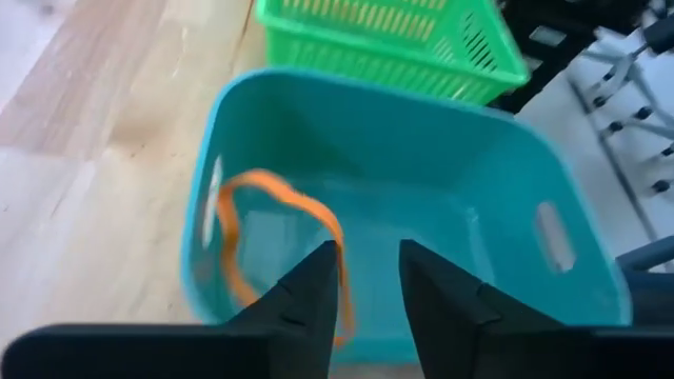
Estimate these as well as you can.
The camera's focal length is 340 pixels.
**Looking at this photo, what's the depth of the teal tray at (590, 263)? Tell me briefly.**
Approximately 13.1 centimetres.

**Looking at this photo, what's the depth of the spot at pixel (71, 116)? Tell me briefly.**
Approximately 16.0 centimetres.

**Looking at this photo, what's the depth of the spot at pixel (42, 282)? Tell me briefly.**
Approximately 12.3 centimetres.

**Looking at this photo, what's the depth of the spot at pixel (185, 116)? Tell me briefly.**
Approximately 17.9 centimetres.

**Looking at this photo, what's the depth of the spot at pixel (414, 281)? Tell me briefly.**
Approximately 9.1 centimetres.

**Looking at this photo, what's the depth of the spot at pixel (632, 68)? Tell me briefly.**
Approximately 222.1 centimetres.

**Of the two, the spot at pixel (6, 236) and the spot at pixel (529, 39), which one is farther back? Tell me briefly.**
The spot at pixel (529, 39) sits farther back.

